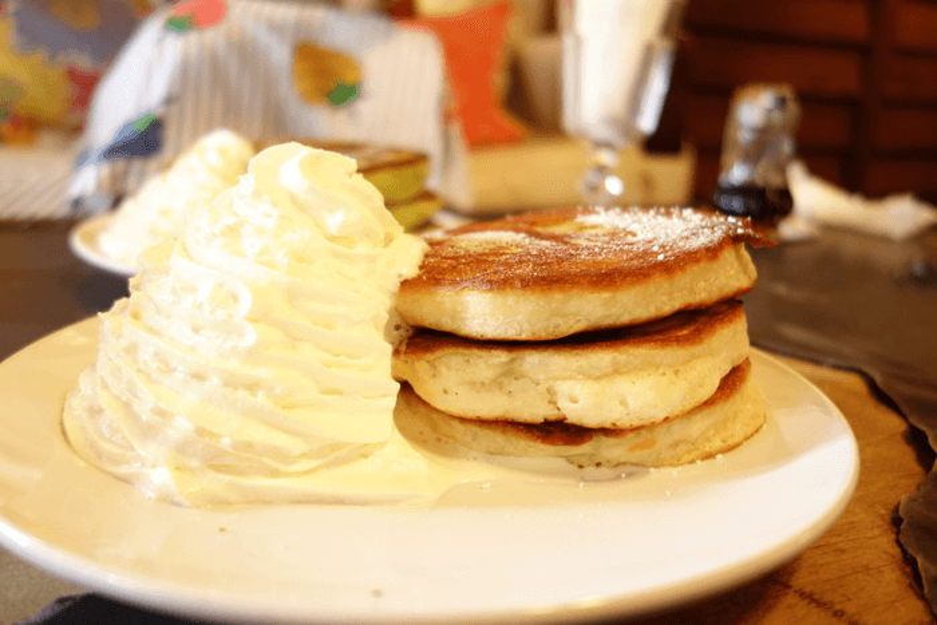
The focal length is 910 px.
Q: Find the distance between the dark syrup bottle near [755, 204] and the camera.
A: about 559 mm
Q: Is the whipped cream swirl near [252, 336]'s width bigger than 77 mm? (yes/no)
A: yes
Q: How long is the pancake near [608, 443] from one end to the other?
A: about 113 mm
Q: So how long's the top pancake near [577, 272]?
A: about 120 mm
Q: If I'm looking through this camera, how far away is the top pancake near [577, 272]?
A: about 278 mm
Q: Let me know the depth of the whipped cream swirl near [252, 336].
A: about 262 mm
